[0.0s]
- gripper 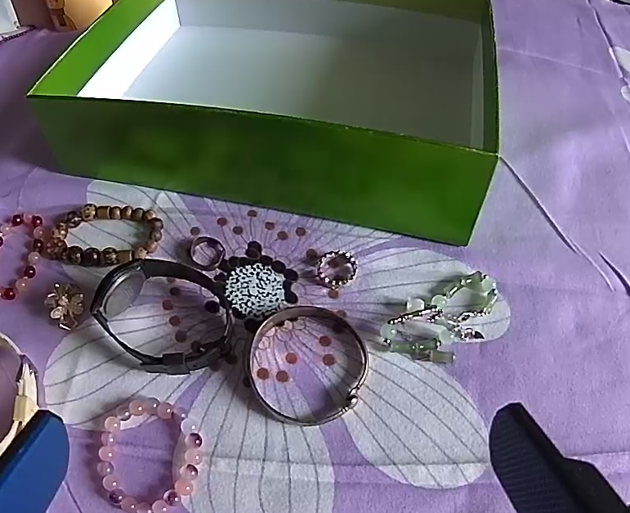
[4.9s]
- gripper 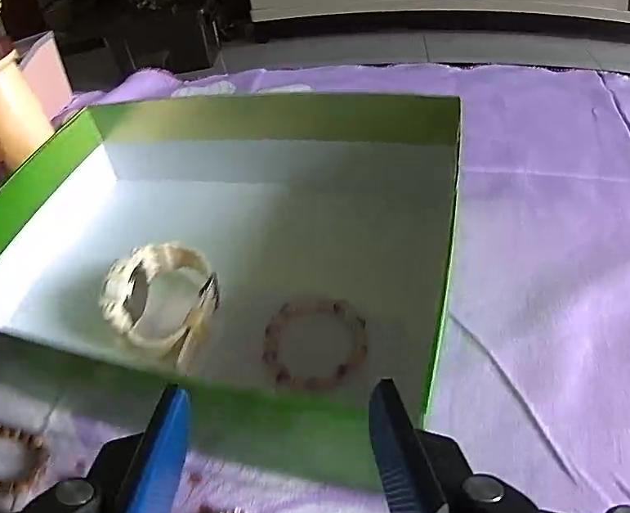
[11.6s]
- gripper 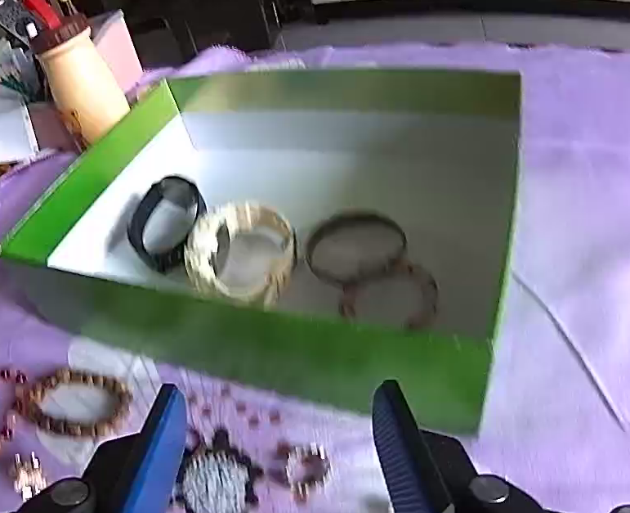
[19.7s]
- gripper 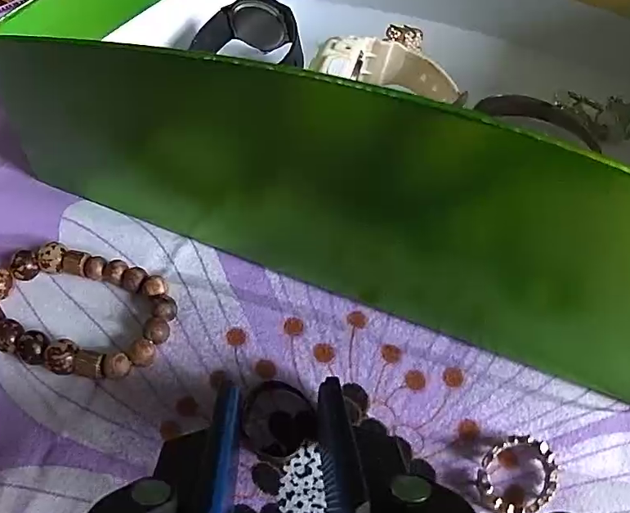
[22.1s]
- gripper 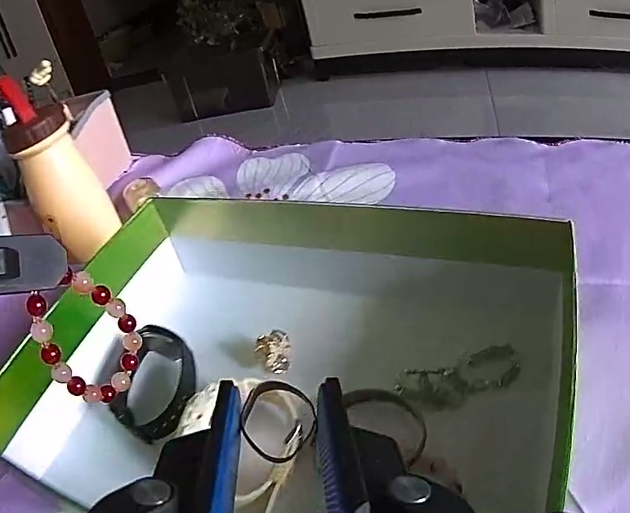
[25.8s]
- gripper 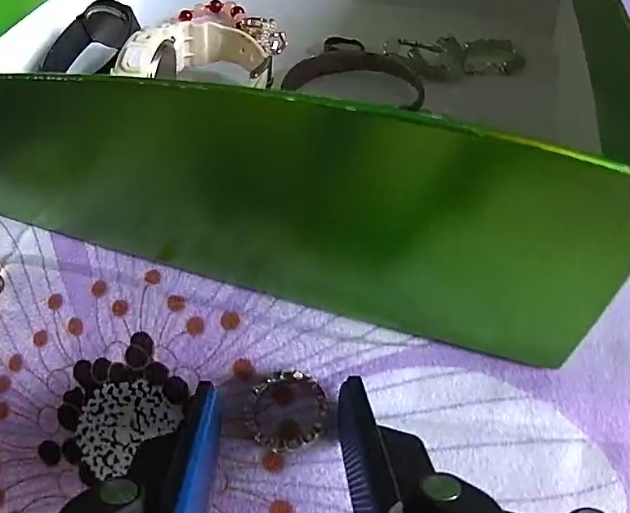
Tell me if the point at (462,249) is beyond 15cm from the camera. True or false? false
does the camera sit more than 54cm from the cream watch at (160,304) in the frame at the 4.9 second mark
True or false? false
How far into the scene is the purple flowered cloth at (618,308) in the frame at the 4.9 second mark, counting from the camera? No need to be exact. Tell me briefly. Roughly 24cm from the viewpoint.
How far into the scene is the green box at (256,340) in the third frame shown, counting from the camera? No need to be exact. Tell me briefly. The green box at (256,340) in the third frame shown sits about 21cm away.
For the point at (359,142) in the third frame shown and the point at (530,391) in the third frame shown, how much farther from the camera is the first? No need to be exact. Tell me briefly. Roughly 15cm farther from the camera.
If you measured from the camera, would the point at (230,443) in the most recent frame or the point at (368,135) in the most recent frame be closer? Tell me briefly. It's the point at (368,135) in the most recent frame.
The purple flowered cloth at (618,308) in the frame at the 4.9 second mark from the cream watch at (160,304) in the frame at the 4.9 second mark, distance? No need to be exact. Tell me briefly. Around 26cm.
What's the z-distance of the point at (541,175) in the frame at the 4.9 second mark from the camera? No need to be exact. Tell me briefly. It's 33cm away.
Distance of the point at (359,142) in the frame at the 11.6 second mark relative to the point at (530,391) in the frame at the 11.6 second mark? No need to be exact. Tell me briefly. Just about 22cm.
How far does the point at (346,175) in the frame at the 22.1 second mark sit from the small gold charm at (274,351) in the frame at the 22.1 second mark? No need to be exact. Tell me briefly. Looks like 21cm.
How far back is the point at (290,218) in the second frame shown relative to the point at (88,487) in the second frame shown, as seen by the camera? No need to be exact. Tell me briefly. Something like 26cm.
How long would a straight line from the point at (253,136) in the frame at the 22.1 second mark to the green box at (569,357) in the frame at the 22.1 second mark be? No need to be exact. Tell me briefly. ~152cm
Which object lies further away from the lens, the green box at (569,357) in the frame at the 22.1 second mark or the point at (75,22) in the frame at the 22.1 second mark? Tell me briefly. I'd go with the point at (75,22) in the frame at the 22.1 second mark.
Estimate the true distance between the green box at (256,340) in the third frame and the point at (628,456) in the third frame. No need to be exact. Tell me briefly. 18cm
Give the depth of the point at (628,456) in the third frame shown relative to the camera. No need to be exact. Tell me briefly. I'd say 18cm.
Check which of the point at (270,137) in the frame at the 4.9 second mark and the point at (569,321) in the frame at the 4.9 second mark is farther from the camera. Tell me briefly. I'd go with the point at (270,137) in the frame at the 4.9 second mark.
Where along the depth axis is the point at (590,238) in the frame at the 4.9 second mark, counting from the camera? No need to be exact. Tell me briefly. 28cm, roughly.
